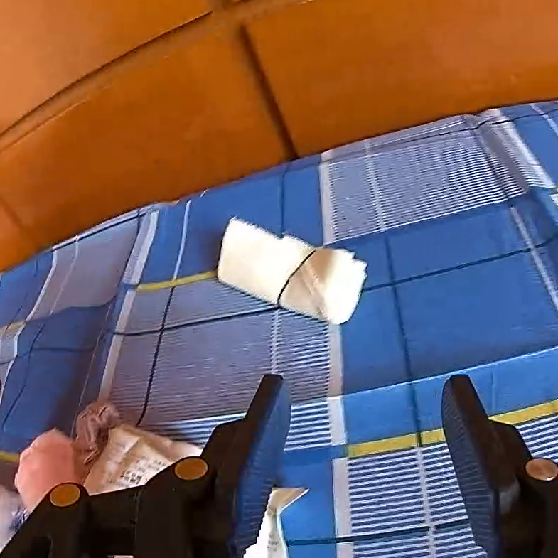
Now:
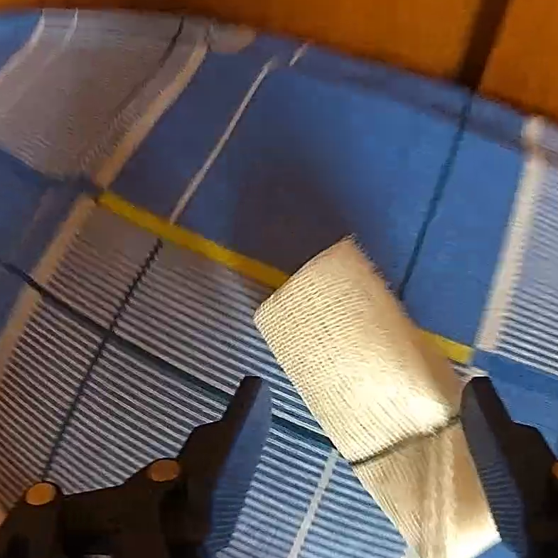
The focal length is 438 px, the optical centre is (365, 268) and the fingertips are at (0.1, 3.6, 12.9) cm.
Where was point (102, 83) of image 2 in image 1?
[112, 254]
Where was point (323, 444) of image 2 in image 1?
[271, 310]
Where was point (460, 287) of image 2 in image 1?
[309, 228]
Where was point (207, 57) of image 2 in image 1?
[159, 213]
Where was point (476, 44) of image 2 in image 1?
[280, 135]
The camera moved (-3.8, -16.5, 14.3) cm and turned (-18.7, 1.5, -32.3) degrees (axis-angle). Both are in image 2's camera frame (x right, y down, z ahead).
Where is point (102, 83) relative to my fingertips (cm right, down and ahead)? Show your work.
In image 1: (112, 254)
Lens distortion: noticeable, but triangulation still works here
Without the rotation = (112, 254) rotated by (18.7, -1.5, 32.3) degrees = (161, -51)
Parallax in y = -51 - 83 = -134 px
Pixels from centre = -51 - 268 = -319 px
Depth = (focal length * move down - pixels from centre * move ahead) / parallax = (438 * (-16.5) - (-319) * 14.3) / (-134) = (-7227 - (-4561.7)) / (-134) = -2665.3 / (-134) = 19.9 cm
Right of the camera: about -14.9 cm
Down from the camera: about -10.5 cm
From the fingertips = (right, down, depth) - fingertips = (-14.9, -10.5, 19.9) - (0.1, 3.6, 12.9) = (-15.0, -14.1, 7.0) cm
Would closing now pinch that exact spot? no
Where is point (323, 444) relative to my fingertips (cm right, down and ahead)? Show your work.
In image 1: (271, 310)
Lens distortion: small
Without the rotation = (271, 310) rotated by (18.7, -1.5, 32.3) degrees = (288, 109)
Parallax in y = 109 - 444 = -335 px
Pixels from centre = 109 - 268 = -159 px
Depth = (focal length * move down - pixels from centre * move ahead) / parallax = (438 * (-16.5) - (-159) * 14.3) / (-335) = (-7227 - (-2273.7)) / (-335) = -4953.3 / (-335) = 14.8 cm
Right of the camera: about -1.5 cm
Down from the camera: about 6.3 cm
From the fingertips = (right, down, depth) - fingertips = (-1.5, 6.3, 14.8) - (0.1, 3.6, 12.9) = (-1.6, 2.7, 1.9) cm
Would closing now pinch that exact spot? no
